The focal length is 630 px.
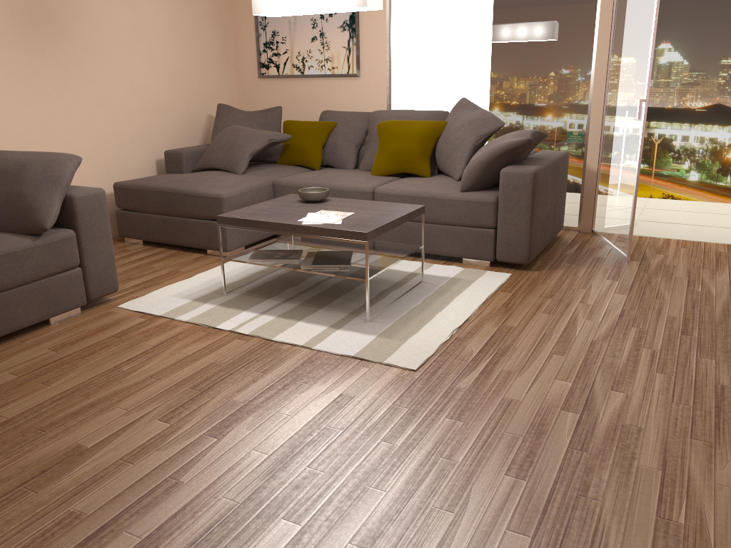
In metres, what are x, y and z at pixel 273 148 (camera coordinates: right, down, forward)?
(-0.91, -1.25, 6.29)

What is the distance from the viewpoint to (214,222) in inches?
203

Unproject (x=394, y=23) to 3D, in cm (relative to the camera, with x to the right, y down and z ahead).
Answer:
(28, -244, 618)

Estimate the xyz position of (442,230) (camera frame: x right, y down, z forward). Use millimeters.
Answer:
(597, -336, 4922)

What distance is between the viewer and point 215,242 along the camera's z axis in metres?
5.19

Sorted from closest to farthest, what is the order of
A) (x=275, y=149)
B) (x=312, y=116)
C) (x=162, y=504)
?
(x=162, y=504)
(x=275, y=149)
(x=312, y=116)

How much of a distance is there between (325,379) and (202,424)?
0.65m

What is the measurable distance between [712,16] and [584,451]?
8122 millimetres

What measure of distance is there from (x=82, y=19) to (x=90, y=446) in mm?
4186

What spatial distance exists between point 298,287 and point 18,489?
7.76 ft

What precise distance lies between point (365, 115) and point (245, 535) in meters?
4.76

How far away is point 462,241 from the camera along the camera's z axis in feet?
16.0

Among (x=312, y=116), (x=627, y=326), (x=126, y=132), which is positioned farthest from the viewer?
(x=312, y=116)

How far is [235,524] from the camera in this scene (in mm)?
2112

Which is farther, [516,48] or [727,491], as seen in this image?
[516,48]

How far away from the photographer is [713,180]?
29.0 feet

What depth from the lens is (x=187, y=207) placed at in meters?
5.23

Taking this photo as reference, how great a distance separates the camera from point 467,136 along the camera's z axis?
5.17 meters

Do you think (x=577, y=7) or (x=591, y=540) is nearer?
(x=591, y=540)

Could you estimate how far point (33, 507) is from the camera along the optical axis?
2.21 metres

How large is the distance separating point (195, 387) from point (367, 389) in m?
0.83

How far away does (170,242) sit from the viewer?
544 centimetres

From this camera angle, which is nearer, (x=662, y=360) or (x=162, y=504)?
(x=162, y=504)
